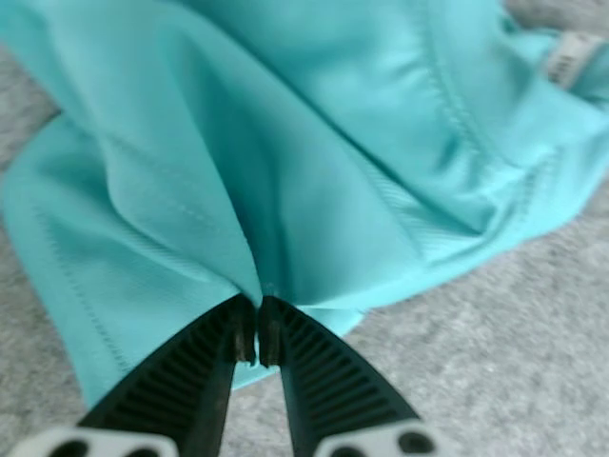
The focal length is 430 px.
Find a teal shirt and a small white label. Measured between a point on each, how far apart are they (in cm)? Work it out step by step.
Teal shirt: pixel (330, 157), depth: about 13.5 cm
Small white label: pixel (578, 47), depth: about 14.8 cm
Gap across the image: about 9.5 cm
Depth gap = 14.8 - 13.5 = 1.3 cm
Straight-line distance = sqrt(gap across the image^2 + depth gap^2) = sqrt(9.5^2 + 1.3^2) = 9.6 cm
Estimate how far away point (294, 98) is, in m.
0.135
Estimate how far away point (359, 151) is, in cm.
14.1
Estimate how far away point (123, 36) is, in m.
0.127
